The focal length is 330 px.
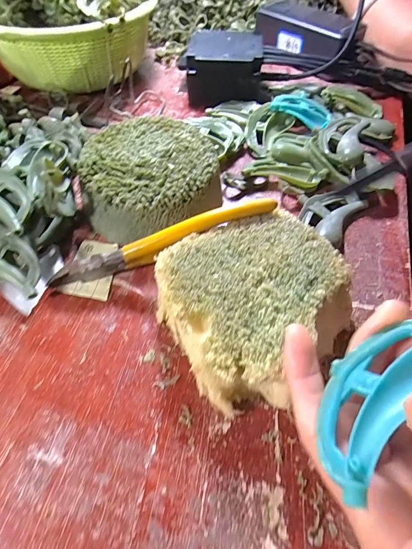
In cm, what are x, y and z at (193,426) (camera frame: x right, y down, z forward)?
(-0.6, 8.0, 18.1)

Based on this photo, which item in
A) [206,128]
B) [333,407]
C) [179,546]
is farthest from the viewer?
[206,128]

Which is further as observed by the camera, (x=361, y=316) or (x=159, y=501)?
(x=361, y=316)

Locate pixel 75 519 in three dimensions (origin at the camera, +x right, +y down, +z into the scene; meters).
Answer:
(-0.060, 0.113, 0.159)

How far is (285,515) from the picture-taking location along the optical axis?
0.522 ft

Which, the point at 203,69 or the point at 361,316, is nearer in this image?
the point at 361,316

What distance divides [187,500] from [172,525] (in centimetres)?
1.1

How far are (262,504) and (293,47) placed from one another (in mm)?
462

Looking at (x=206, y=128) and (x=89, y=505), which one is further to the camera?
(x=206, y=128)

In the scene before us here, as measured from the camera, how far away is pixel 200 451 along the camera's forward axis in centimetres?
17.4

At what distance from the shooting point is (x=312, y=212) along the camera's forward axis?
260 mm

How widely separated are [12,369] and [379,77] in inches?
17.42

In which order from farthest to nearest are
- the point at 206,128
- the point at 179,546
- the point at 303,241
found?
the point at 206,128 > the point at 303,241 > the point at 179,546

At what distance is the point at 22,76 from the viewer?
34.4cm

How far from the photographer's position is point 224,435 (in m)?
0.18

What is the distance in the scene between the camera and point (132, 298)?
0.744 feet

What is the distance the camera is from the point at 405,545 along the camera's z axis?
10.7 centimetres

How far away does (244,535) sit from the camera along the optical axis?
0.509 ft

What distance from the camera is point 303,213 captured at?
0.26 metres

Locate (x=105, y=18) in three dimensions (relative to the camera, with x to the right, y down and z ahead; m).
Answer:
(-0.092, -0.236, 0.296)

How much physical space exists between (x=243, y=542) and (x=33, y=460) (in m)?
0.11

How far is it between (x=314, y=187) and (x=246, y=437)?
0.20m

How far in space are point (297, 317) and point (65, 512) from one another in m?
0.14
